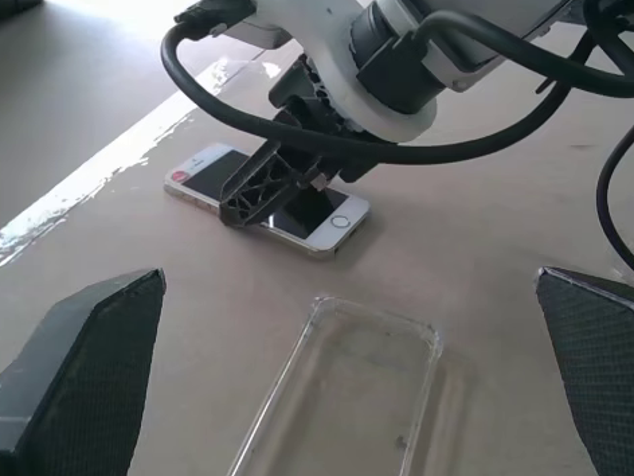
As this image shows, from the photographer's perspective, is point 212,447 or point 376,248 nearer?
point 212,447

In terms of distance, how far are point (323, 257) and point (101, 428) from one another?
211 mm

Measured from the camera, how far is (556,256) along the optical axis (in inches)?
11.27

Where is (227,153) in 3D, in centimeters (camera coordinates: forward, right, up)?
(33.9, -5.7, 5.4)

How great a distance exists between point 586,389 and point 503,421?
13.6 centimetres

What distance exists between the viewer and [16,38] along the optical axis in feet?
1.58

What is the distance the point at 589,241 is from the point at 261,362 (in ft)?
0.64

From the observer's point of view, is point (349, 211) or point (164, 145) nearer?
point (349, 211)

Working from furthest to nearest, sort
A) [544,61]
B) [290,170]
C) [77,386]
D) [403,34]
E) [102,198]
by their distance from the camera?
[102,198], [290,170], [403,34], [544,61], [77,386]

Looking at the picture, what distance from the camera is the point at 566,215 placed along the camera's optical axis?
31.5 centimetres

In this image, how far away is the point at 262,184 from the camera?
0.27m

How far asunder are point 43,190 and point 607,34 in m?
0.29

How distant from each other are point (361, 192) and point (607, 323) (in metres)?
0.25

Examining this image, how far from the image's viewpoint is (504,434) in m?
0.20

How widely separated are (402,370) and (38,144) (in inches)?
10.87

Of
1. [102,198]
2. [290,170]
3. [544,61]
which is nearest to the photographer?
[544,61]

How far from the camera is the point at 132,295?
0.276 feet

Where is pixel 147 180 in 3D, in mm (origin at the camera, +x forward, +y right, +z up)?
(321, -103, 35)

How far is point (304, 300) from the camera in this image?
0.25 meters

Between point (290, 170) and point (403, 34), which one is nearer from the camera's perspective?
point (403, 34)

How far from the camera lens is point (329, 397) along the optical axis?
0.699 ft

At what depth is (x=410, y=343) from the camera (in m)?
0.24

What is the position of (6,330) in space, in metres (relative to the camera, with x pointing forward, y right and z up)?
(0.227, -0.137, -0.041)
